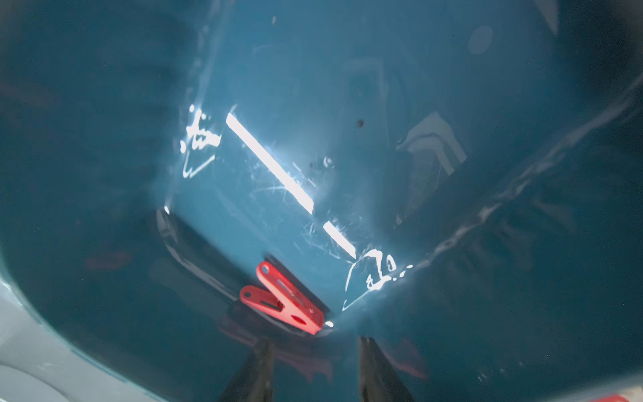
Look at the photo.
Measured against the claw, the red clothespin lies left.
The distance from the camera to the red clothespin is 0.140 m.
